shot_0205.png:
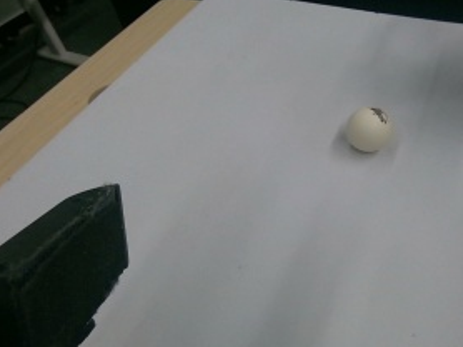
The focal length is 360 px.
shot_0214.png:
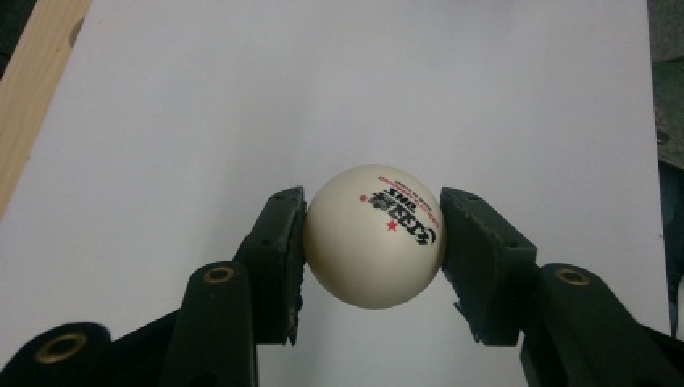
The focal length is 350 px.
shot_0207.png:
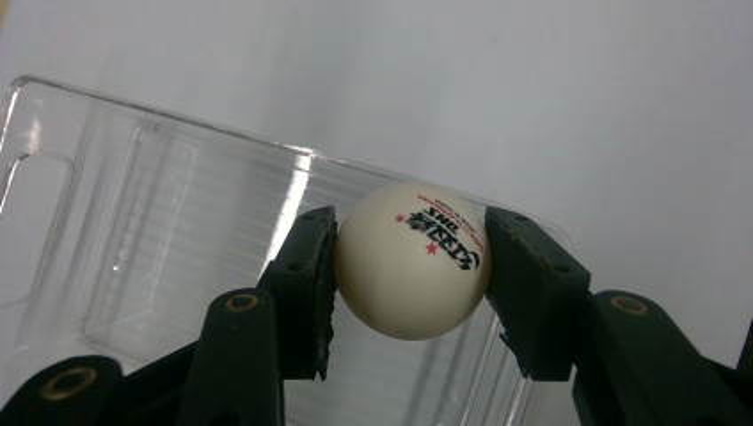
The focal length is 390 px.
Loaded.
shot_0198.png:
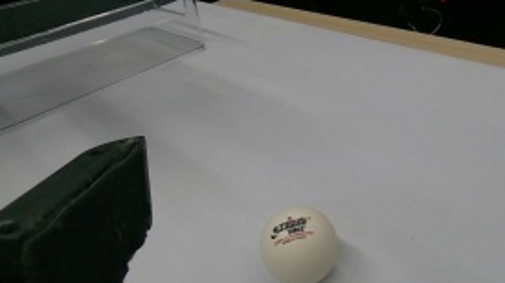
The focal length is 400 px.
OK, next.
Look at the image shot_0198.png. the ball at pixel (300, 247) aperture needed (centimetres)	3.7
